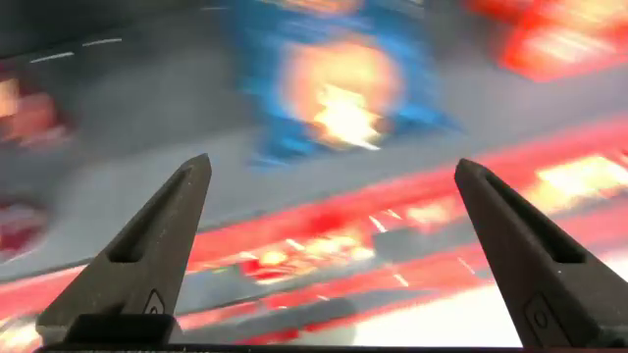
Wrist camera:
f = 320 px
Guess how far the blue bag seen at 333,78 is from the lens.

Roughly 26.8 centimetres.

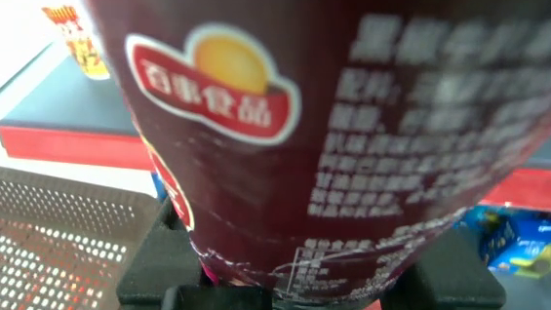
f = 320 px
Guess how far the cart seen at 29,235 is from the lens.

Roughly 38.7 centimetres.

